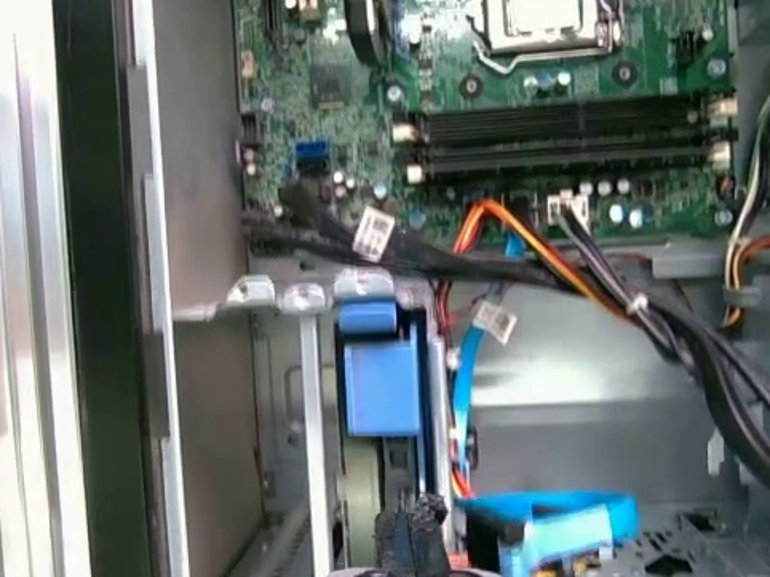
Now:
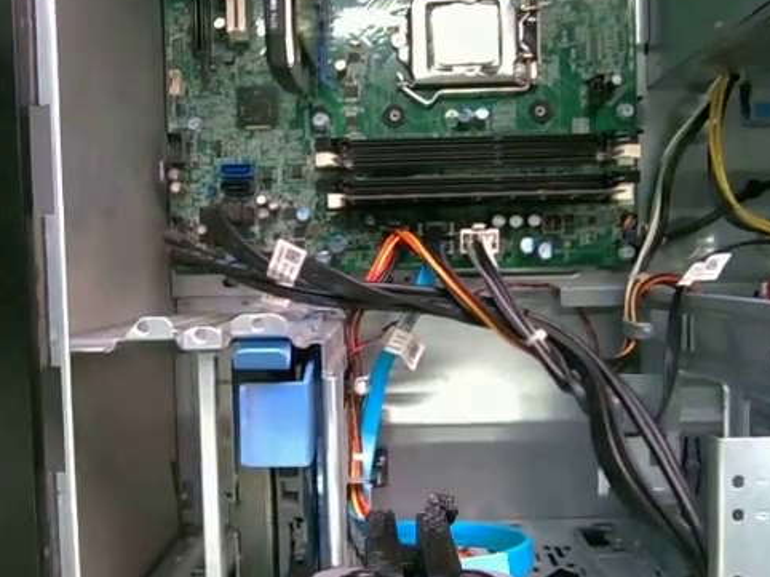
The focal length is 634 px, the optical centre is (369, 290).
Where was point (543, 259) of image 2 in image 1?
[634, 228]
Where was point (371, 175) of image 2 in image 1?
[450, 147]
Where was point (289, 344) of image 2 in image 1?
[395, 305]
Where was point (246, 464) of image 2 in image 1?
[353, 430]
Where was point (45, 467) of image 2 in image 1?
[150, 434]
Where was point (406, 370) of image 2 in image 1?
[495, 346]
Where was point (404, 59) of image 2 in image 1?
[480, 28]
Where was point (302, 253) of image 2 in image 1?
[390, 223]
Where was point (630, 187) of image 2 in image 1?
[727, 147]
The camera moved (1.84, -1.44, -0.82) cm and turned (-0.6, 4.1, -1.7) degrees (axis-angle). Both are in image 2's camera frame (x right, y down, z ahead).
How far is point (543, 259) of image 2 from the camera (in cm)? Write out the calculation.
In image 1: (634, 228)
Lens distortion: small
Corrected for the turn = (634, 228) rotated by (0.6, -4.1, 1.7) degrees = (584, 230)
Parallax in x = 584 - 543 = 41 px
Pixels from centre = 584 - 369 = 215 px
Depth = (focal length * move right - pixels from centre * move ahead) / parallax = (634 * 1.84 - 215 * (-0.82)) / 41 = (1166.56 - (-176.3)) / 41 = 1342.86 / 41 = 32.8 cm
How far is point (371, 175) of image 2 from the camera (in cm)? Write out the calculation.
In image 1: (450, 147)
Lens distortion: small
Corrected for the turn = (450, 147) rotated by (0.6, -4.1, 1.7) degrees = (409, 143)
Parallax in x = 409 - 371 = 38 px
Pixels from centre = 409 - 369 = 40 px
Depth = (focal length * move right - pixels from centre * move ahead) / parallax = (634 * 1.84 - 40 * (-0.82)) / 38 = (1166.56 - (-32.8)) / 38 = 1199.36 / 38 = 31.6 cm
